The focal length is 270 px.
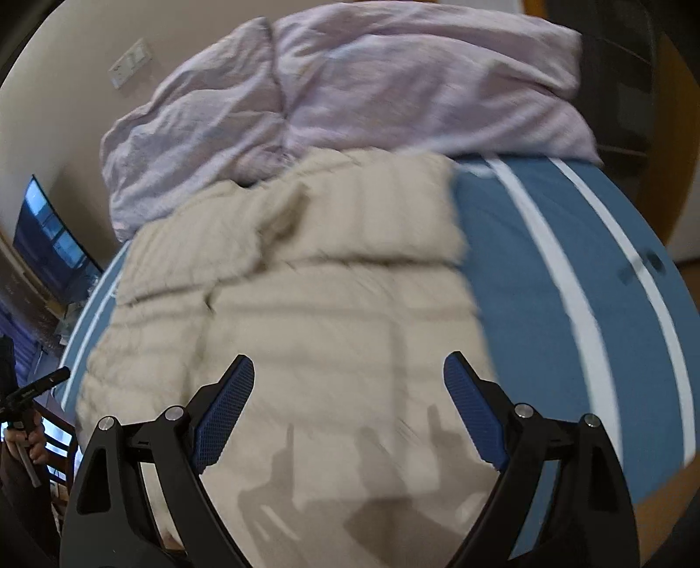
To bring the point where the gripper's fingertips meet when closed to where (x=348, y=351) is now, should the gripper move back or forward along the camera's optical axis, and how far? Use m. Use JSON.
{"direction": "forward", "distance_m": 0.064}

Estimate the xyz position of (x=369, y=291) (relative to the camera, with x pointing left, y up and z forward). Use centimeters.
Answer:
(-1.6, -0.7, 22.5)

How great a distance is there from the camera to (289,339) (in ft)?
0.69

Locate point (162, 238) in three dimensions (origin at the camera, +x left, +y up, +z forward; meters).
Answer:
(0.305, 0.074, 0.359)

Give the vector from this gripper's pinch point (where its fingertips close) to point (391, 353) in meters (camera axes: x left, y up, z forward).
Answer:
(-0.029, -0.013, 0.056)

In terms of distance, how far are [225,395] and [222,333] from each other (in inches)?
6.40

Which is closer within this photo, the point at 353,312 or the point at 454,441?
the point at 454,441

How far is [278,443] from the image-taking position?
15.6cm

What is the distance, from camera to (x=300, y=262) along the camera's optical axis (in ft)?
0.88

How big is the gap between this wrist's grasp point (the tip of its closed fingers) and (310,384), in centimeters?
7.2

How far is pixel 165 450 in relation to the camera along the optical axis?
4.9cm

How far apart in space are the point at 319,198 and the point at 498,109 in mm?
310

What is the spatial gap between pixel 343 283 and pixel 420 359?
97mm

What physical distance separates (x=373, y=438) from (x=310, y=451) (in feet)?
0.14

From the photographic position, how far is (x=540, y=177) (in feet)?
1.01

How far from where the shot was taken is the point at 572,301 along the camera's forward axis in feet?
0.60

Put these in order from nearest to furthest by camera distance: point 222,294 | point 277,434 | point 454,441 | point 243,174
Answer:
1. point 454,441
2. point 277,434
3. point 222,294
4. point 243,174

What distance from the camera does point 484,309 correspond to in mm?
208

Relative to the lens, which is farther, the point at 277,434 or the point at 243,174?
the point at 243,174

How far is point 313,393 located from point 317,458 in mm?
48

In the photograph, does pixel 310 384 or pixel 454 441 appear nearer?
pixel 454 441

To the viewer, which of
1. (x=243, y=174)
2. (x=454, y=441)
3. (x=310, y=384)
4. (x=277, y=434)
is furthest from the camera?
(x=243, y=174)

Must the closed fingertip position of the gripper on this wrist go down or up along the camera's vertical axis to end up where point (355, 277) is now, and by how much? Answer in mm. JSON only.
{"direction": "up", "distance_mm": 42}

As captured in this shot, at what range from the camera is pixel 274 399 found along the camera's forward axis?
179mm

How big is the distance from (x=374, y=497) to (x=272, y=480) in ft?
0.22

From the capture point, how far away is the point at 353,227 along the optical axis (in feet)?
0.85

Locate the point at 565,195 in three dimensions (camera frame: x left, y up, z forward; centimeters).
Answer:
(-30.3, 12.4, 27.3)
